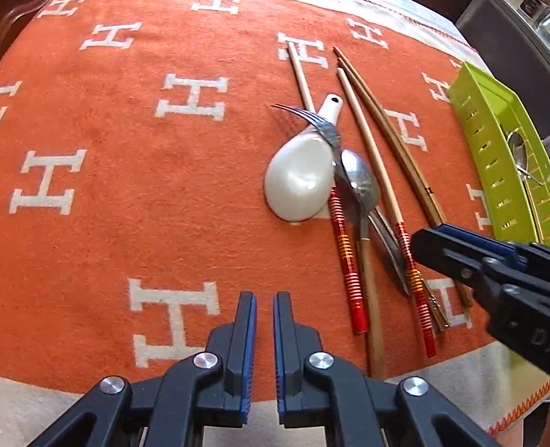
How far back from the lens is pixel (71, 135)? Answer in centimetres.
I'd estimate 16.2 centimetres.
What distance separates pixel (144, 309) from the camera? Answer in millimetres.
I'd estimate 140 millimetres.
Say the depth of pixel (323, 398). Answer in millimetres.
Roughly 68 millimetres.
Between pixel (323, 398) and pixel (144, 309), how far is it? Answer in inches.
4.2 inches or so.
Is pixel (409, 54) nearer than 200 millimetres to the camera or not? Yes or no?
No
